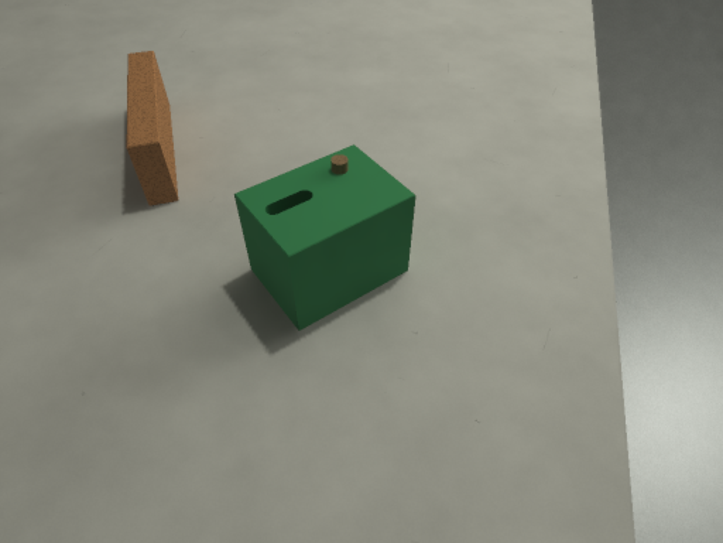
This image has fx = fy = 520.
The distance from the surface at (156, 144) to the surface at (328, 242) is 147 mm.
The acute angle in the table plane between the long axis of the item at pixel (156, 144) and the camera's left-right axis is 74 deg.
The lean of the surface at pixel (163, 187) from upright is 0 deg.
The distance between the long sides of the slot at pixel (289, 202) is 9 mm.
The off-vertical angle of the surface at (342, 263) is 0 deg.
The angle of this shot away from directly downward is 42 deg.
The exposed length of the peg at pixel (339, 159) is 7 mm.
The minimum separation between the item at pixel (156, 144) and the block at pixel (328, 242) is 86 mm.
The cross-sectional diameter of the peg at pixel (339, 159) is 9 mm.
